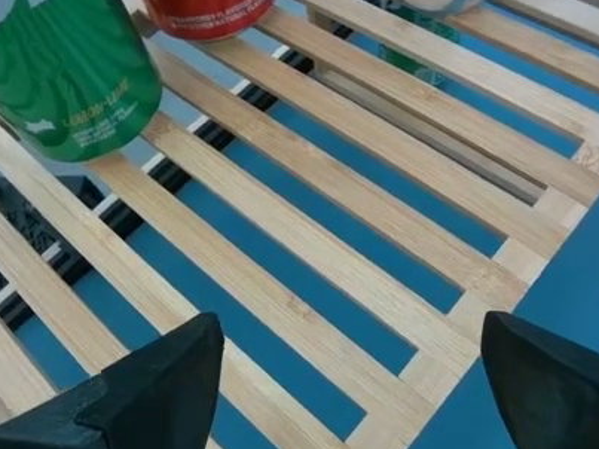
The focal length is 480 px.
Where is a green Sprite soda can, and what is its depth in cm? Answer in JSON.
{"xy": [37, 39], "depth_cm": 15.5}
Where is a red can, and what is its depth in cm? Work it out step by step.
Pixel: (202, 11)
Edges: (149, 11), (266, 11)
Size in the image = 266 - 149 = 117 px
Real size ≈ 5.3 cm
Depth = focal length * real size / size in the image = 480 * 5.3 / 117 = 21.7 cm
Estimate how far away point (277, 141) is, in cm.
20.2
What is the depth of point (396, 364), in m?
0.320
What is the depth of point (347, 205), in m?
0.185
